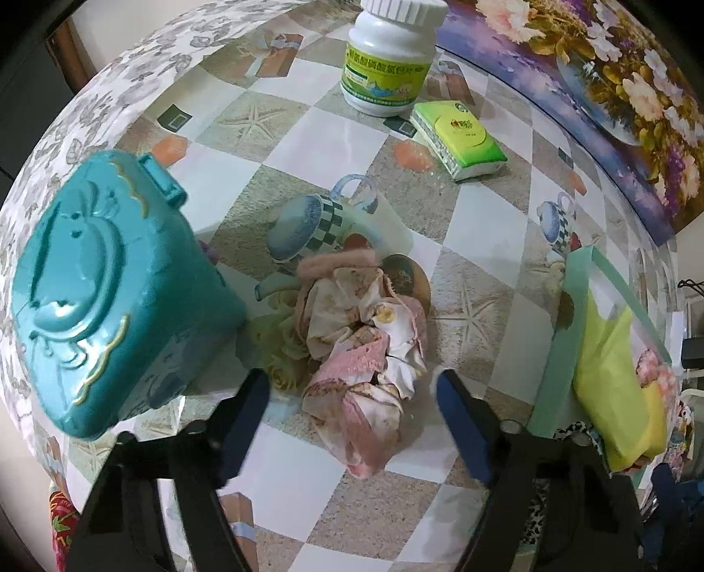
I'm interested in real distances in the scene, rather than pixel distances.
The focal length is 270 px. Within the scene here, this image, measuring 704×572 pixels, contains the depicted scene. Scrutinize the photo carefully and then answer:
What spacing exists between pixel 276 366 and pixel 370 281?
6.4cm

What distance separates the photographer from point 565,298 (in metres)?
0.155

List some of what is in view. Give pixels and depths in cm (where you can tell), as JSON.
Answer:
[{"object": "green tissue pack", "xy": [458, 139], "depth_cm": 14.5}, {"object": "teal plastic box", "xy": [106, 291]}, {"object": "white bottle", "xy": [390, 57]}]

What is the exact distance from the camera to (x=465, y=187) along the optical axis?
6.51 inches

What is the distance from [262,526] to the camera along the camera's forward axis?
0.363 feet

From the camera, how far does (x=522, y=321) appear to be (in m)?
0.154

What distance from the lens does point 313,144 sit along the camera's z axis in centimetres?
15.5

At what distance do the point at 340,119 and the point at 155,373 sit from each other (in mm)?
189

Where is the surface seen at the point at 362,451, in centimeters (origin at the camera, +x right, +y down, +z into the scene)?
(0.5, 6.4, 10.4)

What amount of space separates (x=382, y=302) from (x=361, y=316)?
0.037 ft

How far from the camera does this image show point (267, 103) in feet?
0.515

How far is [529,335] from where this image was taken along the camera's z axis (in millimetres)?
154

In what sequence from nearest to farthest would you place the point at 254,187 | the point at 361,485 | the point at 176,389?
the point at 176,389 < the point at 361,485 < the point at 254,187

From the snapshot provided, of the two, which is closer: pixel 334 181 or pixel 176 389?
pixel 176 389

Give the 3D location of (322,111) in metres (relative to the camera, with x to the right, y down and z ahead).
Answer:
(-0.021, -0.139, 0.161)

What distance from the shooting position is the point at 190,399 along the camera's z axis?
121 mm

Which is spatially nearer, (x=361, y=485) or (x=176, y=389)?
(x=176, y=389)

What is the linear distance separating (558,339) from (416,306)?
4.69 inches
